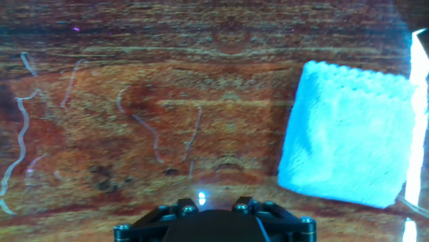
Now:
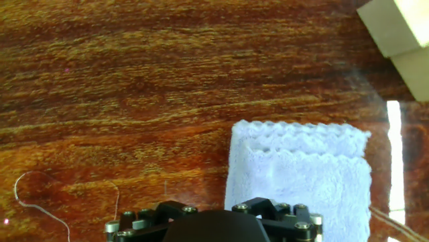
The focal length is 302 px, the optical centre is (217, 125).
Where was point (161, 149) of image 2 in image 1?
[240, 80]
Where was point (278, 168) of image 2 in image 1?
[341, 102]
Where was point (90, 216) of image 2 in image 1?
[176, 128]
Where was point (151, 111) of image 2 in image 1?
[236, 46]
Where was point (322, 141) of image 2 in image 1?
[380, 84]
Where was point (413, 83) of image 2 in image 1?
out of view
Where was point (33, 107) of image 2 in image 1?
[143, 32]
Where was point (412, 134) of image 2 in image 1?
out of view
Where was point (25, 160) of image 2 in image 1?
[131, 76]
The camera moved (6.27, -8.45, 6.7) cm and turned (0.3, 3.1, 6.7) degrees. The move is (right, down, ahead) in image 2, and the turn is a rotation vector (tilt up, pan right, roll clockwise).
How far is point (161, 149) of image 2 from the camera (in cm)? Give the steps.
Match in image 1: (240, 80)
Lens distortion: small
Without the rotation = (240, 80) rotated by (-0.3, -3.1, -6.7) degrees = (218, 80)
Parallax in y = 80 - 149 = -69 px
Pixels from centre = 80 - 125 = -45 px
Depth = (focal length * move down - pixels from centre * move ahead) / parallax = (302 * (-8.45) - (-45) * 6.7) / (-69) = (-2551.9 - (-301.5)) / (-69) = -2250.4 / (-69) = 32.6 cm
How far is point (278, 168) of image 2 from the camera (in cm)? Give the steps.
Match in image 1: (341, 102)
Lens distortion: small
Without the rotation = (341, 102) rotated by (-0.3, -3.1, -6.7) degrees = (319, 91)
Parallax in y = 91 - 168 = -77 px
Pixels from centre = 91 - 125 = -34 px
Depth = (focal length * move down - pixels from centre * move ahead) / parallax = (302 * (-8.45) - (-34) * 6.7) / (-77) = (-2551.9 - (-227.8)) / (-77) = -2324.1 / (-77) = 30.2 cm
